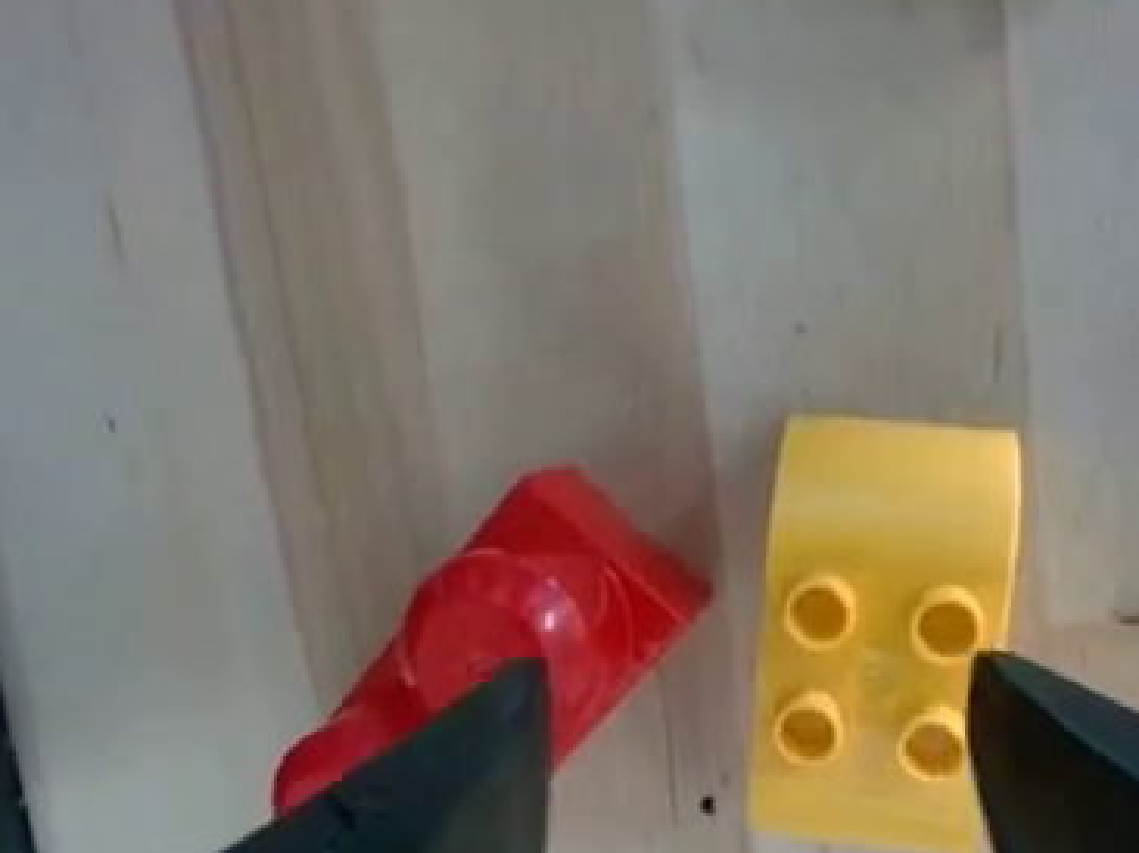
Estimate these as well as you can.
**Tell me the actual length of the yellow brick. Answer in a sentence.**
Measured end to end, the yellow brick is approximately 59 mm.

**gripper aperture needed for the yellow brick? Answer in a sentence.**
The yellow brick is approximately 30 mm in width.

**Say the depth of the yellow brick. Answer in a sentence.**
The distance from the camera to the yellow brick is 134 mm.

